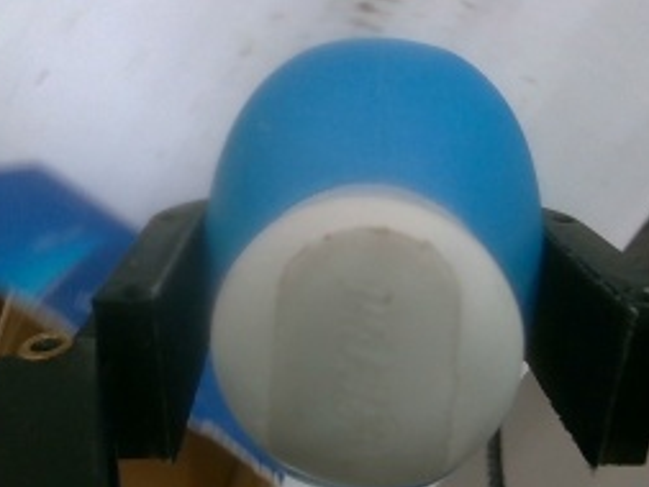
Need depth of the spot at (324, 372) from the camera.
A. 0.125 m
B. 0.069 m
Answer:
B
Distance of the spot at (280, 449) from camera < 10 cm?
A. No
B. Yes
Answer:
B
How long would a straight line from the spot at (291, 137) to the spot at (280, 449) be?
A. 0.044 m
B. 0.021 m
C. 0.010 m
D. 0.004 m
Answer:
A
